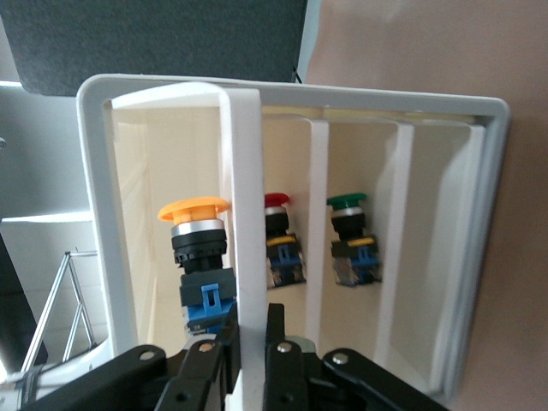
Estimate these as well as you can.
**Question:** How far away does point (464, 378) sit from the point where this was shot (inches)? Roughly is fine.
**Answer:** 12 in

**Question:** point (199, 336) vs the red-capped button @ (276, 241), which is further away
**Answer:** the red-capped button @ (276, 241)

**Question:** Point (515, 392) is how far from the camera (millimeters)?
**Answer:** 260 mm

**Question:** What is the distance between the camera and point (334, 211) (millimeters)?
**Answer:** 291 mm

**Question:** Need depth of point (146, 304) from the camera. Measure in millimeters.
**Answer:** 260 mm

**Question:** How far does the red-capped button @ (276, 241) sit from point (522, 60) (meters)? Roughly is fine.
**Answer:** 0.23 m

